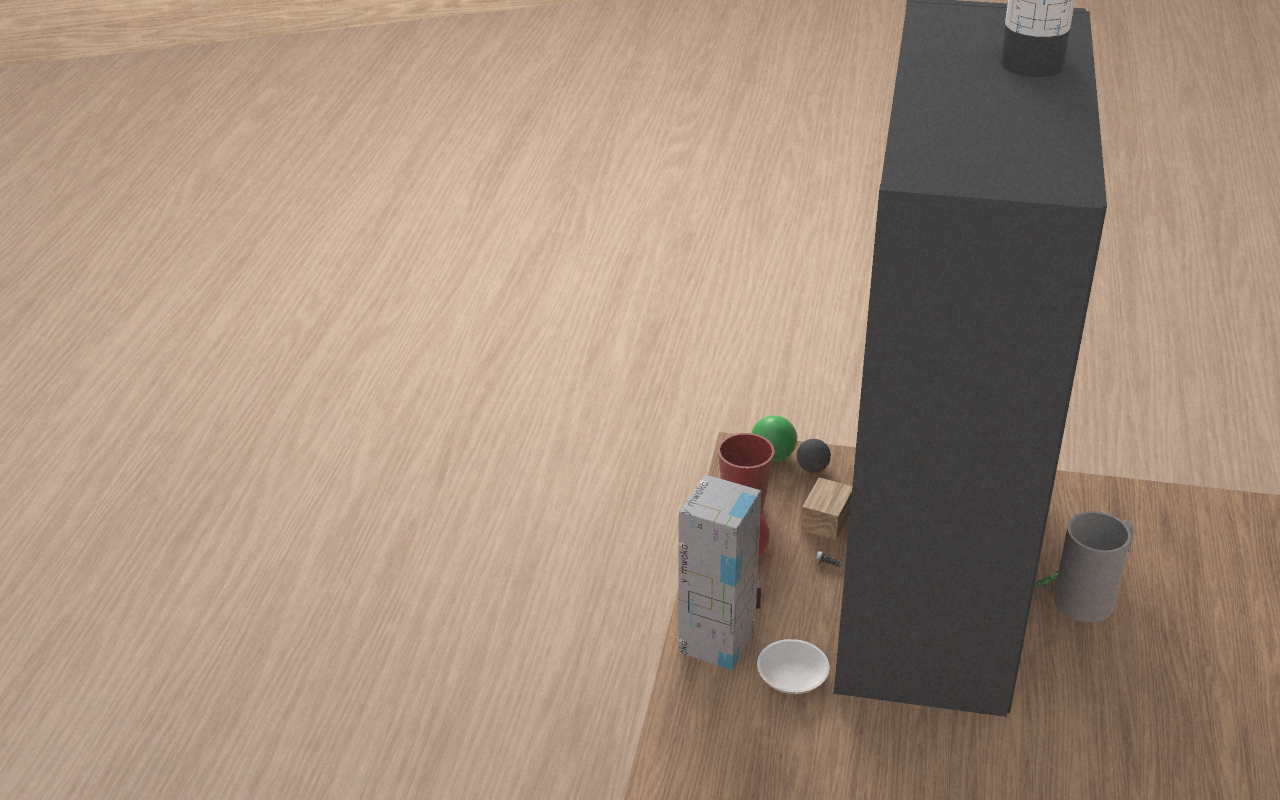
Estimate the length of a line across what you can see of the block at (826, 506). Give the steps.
Real span: about 6.7 cm
Edges: (819, 534), (834, 482)
Span in the image = sqrt((834 - 819)^2 + (534 - 482)^2) = 54 px
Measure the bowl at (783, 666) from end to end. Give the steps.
Real span: about 7.7 cm
Edges: (757, 666), (828, 666)
Span in the image = 828 - 757 = 71 px
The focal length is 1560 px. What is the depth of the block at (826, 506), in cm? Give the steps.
Distance = focal length * real span / span in the image = 1560 * 6.7 / 54 = 193.6 cm
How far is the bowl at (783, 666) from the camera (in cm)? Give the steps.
Distance = focal length * real span / span in the image = 1560 * 7.7 / 71 = 169.2 cm
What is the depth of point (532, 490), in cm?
291.2
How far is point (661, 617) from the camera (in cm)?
264.0
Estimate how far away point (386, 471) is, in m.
2.962
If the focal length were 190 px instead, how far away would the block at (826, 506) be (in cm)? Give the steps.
Distance = focal length * real span / span in the image = 190 * 6.7 / 54 = 23.6 cm
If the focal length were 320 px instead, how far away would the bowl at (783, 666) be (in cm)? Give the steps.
Distance = focal length * real span / span in the image = 320 * 7.7 / 71 = 34.7 cm
